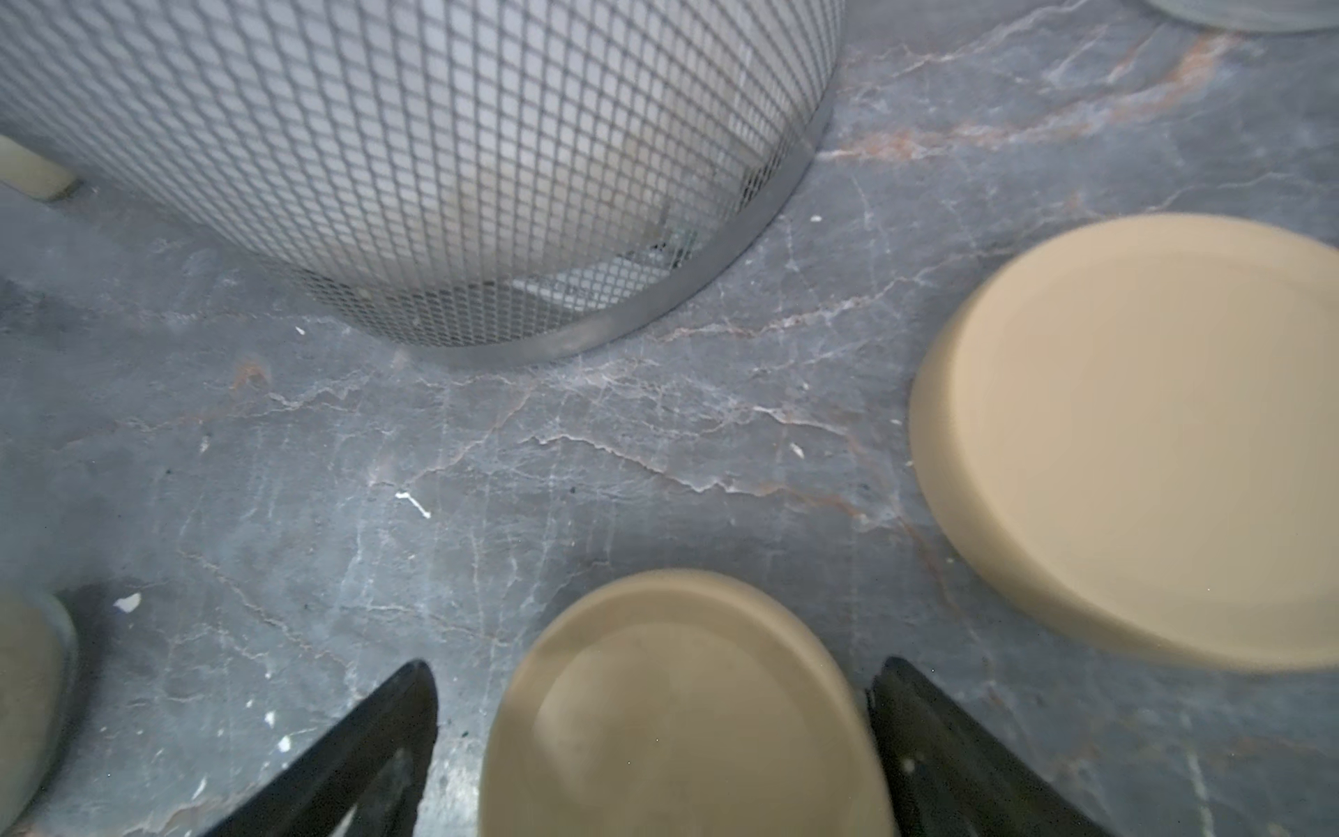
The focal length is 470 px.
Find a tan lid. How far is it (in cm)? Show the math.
Position in the image: (1127, 388)
Opposite edges: (1123, 219), (1123, 649)
Size in pixels = 649 - 219 = 430 px
True size ≈ 8.0 cm
Depth = focal length * true size / size in pixels = 470 * 8.0 / 430 = 8.7 cm
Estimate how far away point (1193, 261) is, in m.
0.09
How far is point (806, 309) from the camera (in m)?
0.13
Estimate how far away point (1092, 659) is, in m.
0.10
